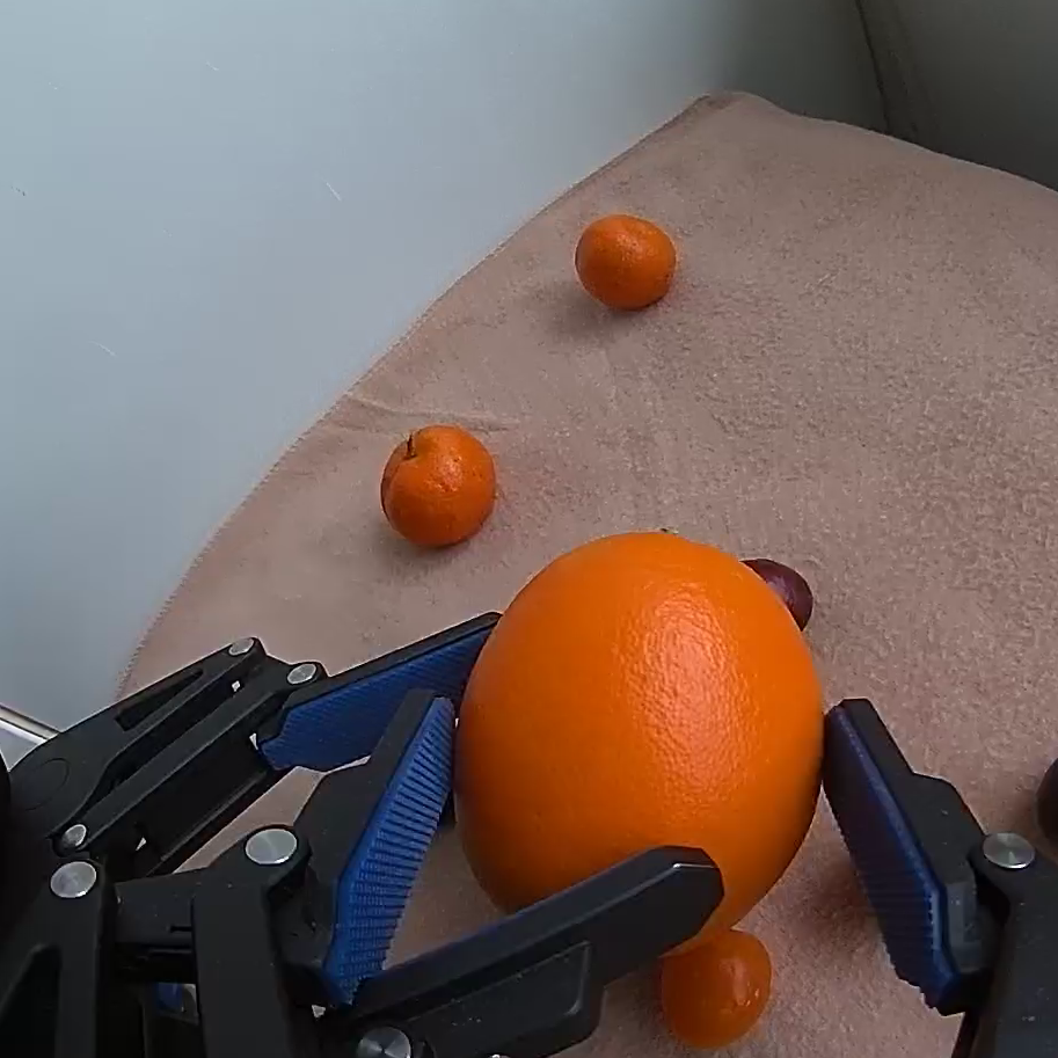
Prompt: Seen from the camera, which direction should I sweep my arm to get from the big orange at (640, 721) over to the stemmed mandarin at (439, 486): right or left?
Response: left

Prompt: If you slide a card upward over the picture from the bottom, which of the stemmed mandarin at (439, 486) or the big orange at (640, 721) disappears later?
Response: the stemmed mandarin

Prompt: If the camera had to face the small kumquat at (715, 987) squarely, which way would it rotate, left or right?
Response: right

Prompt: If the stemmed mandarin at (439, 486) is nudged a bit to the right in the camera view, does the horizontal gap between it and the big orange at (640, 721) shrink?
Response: yes

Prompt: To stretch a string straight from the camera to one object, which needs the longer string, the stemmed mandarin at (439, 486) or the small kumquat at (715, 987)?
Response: the stemmed mandarin

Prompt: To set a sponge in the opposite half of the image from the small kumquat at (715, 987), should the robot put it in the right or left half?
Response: left

